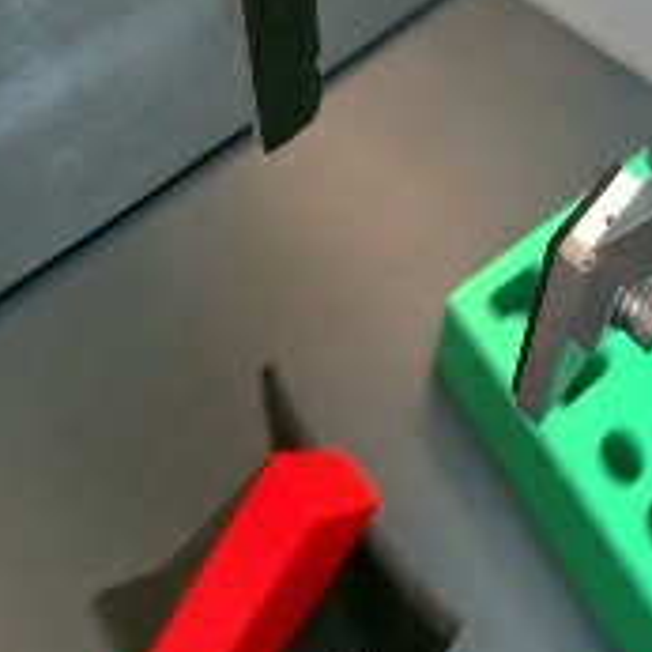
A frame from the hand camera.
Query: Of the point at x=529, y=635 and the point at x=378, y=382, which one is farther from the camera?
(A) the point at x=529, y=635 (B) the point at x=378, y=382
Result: B
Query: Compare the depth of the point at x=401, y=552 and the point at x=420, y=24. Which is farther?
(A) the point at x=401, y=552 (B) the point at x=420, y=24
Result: B
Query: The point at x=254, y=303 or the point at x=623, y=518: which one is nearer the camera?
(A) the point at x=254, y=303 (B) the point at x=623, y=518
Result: B
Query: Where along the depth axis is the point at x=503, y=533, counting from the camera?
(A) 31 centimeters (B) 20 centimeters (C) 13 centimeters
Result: A
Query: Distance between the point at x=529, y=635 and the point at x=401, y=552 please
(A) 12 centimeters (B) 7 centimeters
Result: B
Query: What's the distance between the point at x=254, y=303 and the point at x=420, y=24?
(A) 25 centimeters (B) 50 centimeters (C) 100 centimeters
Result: A
